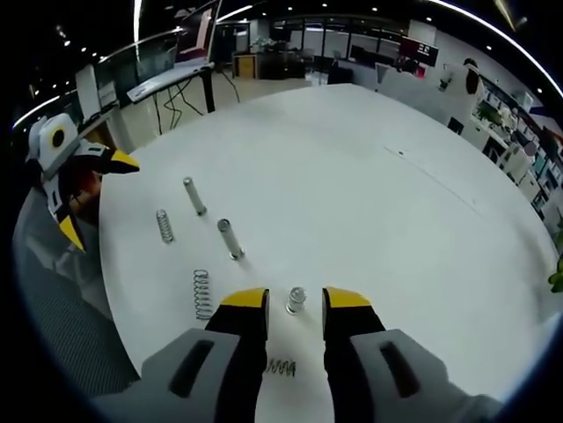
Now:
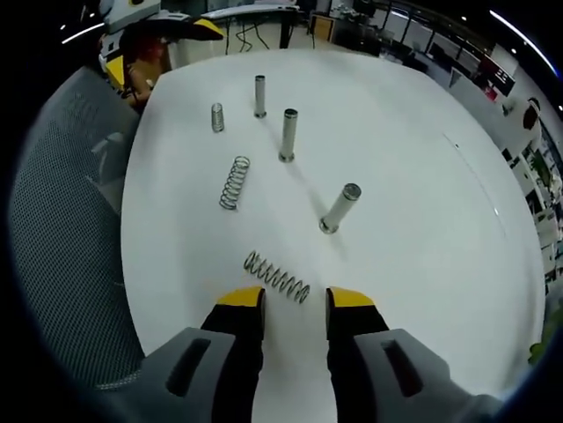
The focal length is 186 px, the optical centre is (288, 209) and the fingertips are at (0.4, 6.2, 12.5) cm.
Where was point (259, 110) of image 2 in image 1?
[199, 208]
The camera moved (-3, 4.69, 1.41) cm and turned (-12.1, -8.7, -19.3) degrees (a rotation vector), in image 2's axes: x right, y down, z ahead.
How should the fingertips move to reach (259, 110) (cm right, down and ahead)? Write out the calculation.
Match in image 1: (199, 208)
Lens distortion: too large to triangulate
Depth ~ 21.7 cm
Right of the camera ~ -3.7 cm
Down from the camera ~ -12.9 cm
From the fingertips = (right, down, depth) - fingertips = (-3.7, -12.9, 21.7) - (0.4, 6.2, 12.5) = (-4.1, -19.1, 9.2) cm
Would the fingertips close on that exact spot? no
